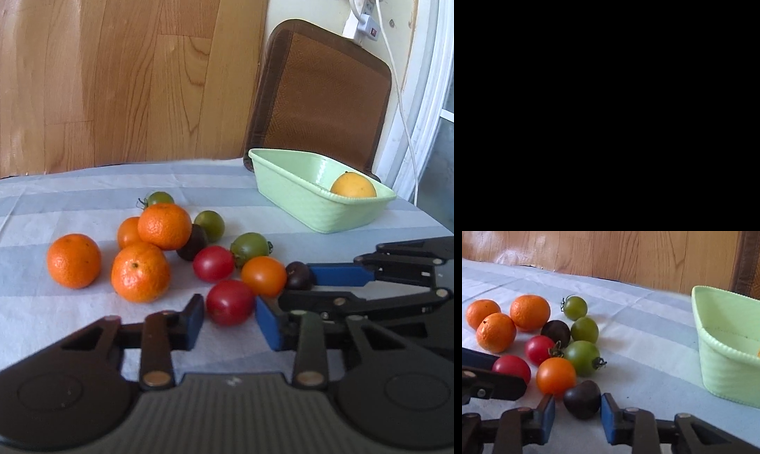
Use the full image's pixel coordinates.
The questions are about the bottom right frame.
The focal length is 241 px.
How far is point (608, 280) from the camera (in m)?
0.46
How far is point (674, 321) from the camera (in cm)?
29.8
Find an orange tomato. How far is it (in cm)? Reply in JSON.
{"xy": [556, 376], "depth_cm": 16.5}
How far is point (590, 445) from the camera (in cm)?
14.1
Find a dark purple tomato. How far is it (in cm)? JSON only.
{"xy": [582, 398], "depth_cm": 14.8}
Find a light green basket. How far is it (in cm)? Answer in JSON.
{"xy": [725, 368], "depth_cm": 15.0}
